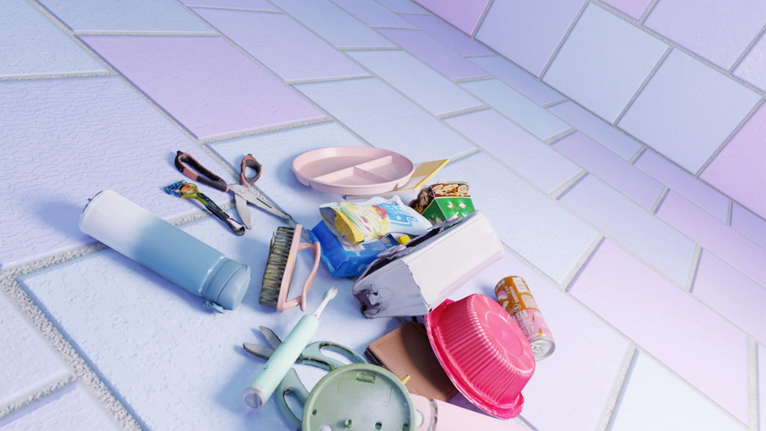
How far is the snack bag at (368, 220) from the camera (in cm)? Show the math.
Opposite edges: (327, 225), (420, 214)
True size across the view ≈ 15.2 cm
Size in pixels = √((420 - 327)² + (225 - 214)²) = 94 px
Focal length ≈ 550 px
Depth = focal length · true size / size in pixels = 550 · 15.2 / 94 = 88.9 cm
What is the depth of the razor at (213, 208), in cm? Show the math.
Opposite edges: (167, 185), (245, 232)
True size across the view ≈ 13.7 cm
Size in pixels = √((245 - 167)² + (232 - 185)²) = 91 px
Depth = focal length · true size / size in pixels = 550 · 13.7 / 91 = 82.8 cm
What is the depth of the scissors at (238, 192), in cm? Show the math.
Opposite edges: (177, 151), (294, 222)
True size across the view ≈ 22.6 cm
Size in pixels = √((294 - 177)² + (222 - 151)²) = 137 px
Depth = focal length · true size / size in pixels = 550 · 22.6 / 137 = 90.7 cm
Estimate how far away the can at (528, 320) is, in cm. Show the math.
Opposite edges: (505, 277), (545, 358)
True size across the view ≈ 15.1 cm
Size in pixels = √((545 - 505)² + (358 - 277)²) = 90 px
Depth = focal length · true size / size in pixels = 550 · 15.1 / 90 = 92.3 cm
